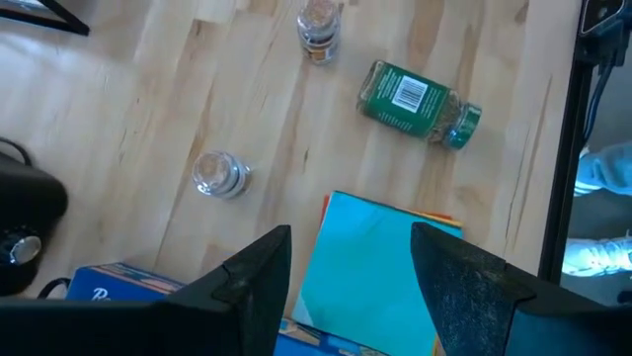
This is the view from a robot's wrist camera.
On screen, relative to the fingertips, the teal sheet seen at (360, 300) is lower.
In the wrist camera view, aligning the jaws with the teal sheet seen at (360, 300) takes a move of 2.9 cm to the right and 14.7 cm down.
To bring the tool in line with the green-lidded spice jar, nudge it right.
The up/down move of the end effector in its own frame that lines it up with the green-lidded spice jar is 2.5 cm up.
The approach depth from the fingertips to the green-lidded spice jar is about 19.8 cm.
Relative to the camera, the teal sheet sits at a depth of 29.2 cm.
